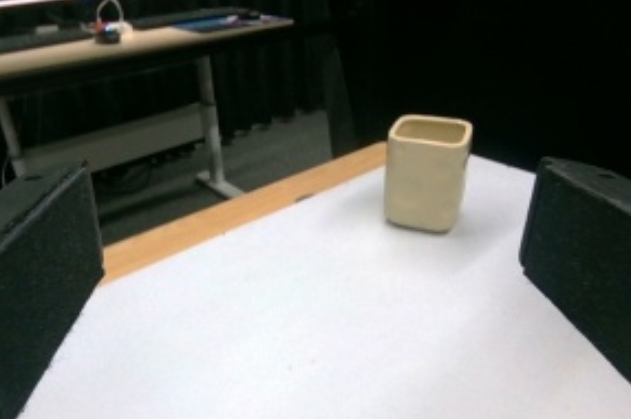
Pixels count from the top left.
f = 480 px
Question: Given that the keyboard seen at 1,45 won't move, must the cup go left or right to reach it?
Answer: left

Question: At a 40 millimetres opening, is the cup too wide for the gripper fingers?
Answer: yes

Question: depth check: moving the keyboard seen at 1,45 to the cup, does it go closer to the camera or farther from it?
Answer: closer

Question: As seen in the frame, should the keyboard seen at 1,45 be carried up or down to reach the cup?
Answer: down

